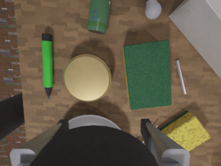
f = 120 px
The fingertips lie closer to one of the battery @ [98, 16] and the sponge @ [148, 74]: the sponge.
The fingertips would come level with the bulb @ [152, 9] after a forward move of 10.7 cm.
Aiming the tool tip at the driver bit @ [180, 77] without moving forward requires 13.7 cm right and 2.9 cm up.
